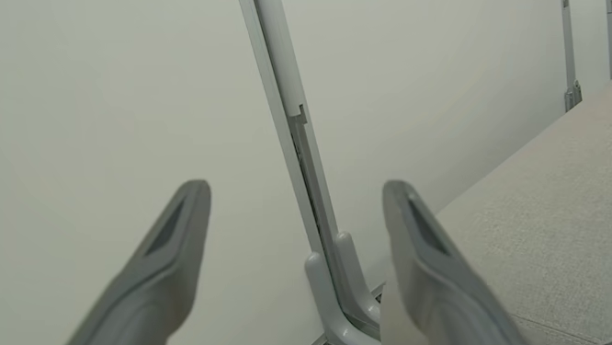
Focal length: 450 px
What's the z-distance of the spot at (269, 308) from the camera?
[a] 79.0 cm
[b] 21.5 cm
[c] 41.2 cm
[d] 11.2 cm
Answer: a
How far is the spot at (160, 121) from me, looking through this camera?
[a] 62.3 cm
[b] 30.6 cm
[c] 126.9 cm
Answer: a
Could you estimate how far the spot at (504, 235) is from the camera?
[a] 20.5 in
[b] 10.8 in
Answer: a
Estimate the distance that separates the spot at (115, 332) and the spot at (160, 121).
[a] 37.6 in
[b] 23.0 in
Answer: b
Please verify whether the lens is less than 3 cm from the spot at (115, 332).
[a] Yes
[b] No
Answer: b
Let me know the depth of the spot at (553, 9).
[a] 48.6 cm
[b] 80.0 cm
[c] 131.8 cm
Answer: c
